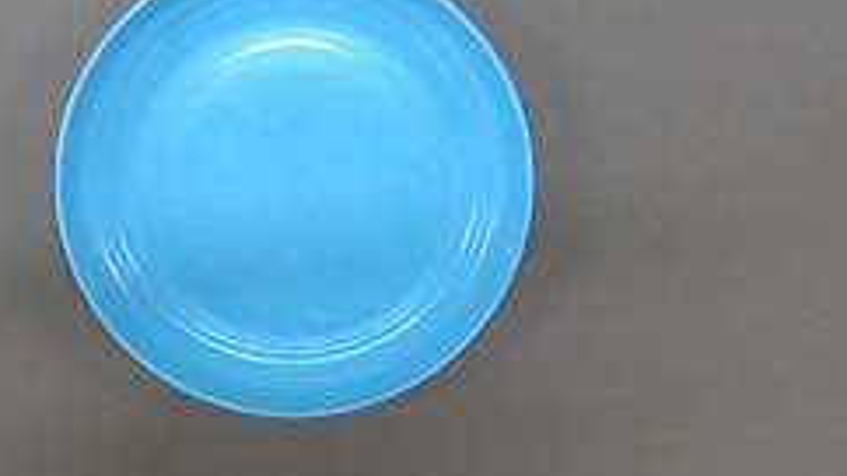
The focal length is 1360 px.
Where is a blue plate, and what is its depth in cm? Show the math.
Pixel: (292, 148)
Edges: (57, 182), (533, 182)
Apparent size = 533 − 57 = 476 px
Actual size ≈ 19.7 cm
Distance from the camera = focal length × actual size / apparent size = 1360 × 19.7 / 476 = 56.3 cm
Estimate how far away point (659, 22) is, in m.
0.579
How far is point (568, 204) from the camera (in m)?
0.591
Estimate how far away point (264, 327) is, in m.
0.586
